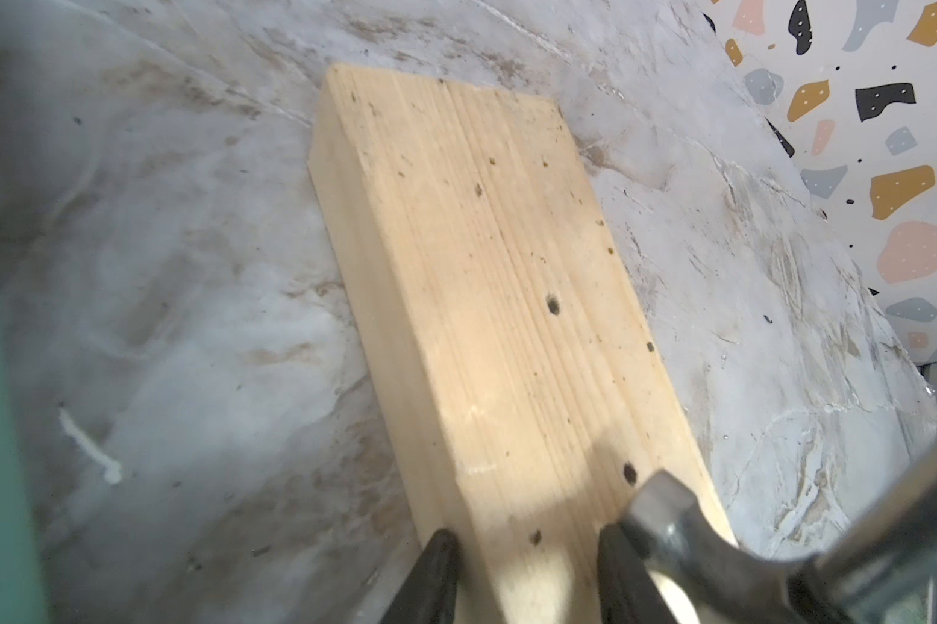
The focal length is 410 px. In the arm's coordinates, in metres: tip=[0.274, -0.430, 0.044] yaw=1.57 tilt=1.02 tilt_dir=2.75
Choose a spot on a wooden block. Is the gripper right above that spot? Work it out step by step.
Wooden block: pixel (531, 406)
Spot straight below the gripper: (526, 549)
Offset right in the picture: about -0.004 m
Offset up in the picture: about 0.029 m
Picture right, in the arm's axes = (cos(yaw), sin(yaw)) = (cos(1.57), sin(1.57)) = (0.001, 1.000)
Picture up, in the arm's axes = (-sin(yaw), cos(yaw)) = (-1.000, 0.001)
Move = offset right * picture right + offset up * picture up = -0.004 * (0.001, 1.000) + 0.029 * (-1.000, 0.001) = (-0.029, -0.004) m
Goal = tip + move = (0.274, -0.430) + (-0.029, -0.004) = (0.245, -0.434) m
Distance to move = sqrt((-0.029)^2 + (-0.004)^2) = 0.029 m
Lined up (within 0.02 m)? 0.029 >= 0.02, so no
